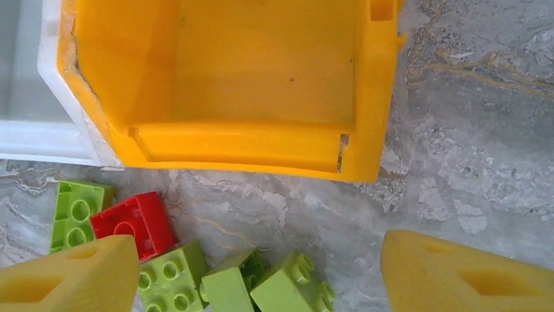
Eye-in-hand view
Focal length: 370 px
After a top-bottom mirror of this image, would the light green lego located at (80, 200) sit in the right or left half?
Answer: left
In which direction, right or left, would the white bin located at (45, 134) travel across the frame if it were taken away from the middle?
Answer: left
